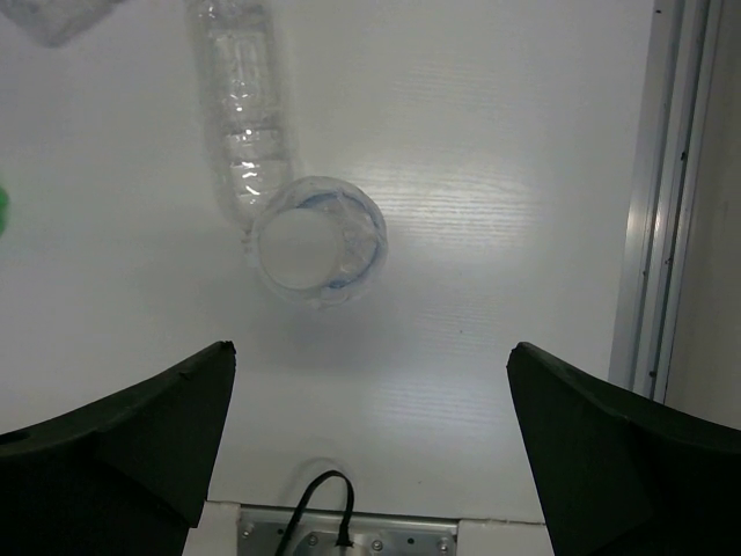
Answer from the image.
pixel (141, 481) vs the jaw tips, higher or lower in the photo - Lower
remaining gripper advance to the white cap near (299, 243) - 4.2 centimetres
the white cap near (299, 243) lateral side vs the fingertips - Left
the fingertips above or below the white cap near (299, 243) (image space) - Below
